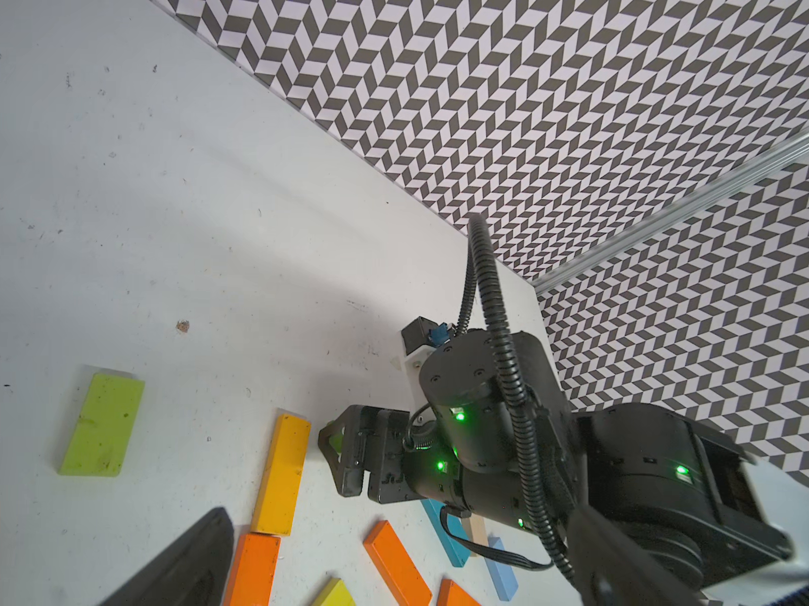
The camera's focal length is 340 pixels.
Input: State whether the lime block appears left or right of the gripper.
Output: left
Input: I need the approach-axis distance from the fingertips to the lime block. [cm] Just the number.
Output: 11.0
